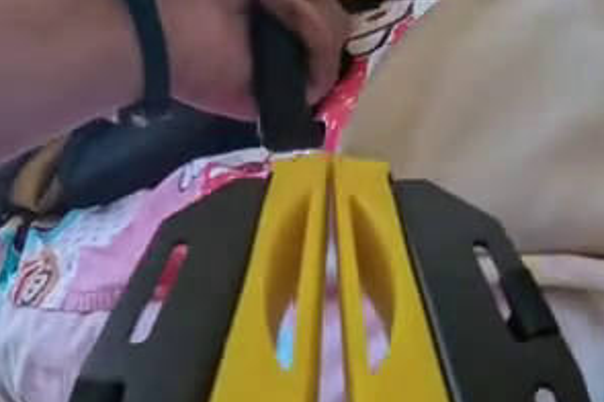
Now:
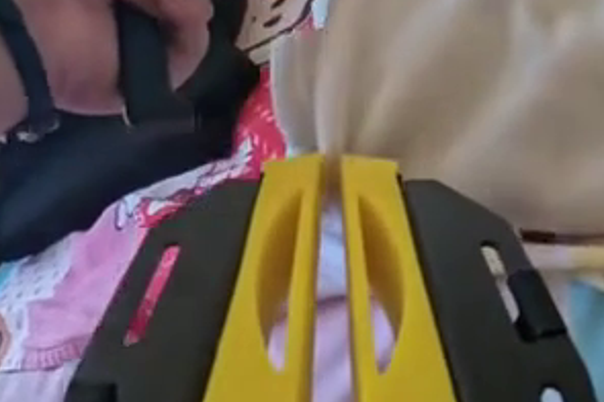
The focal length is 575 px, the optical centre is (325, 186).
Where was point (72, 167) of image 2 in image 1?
[153, 126]
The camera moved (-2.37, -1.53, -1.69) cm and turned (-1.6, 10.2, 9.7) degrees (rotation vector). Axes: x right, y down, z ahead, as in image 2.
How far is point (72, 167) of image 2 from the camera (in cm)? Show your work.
Match in image 1: (153, 126)
Lens distortion: too large to triangulate
Depth by eye ≈ 47.4 cm
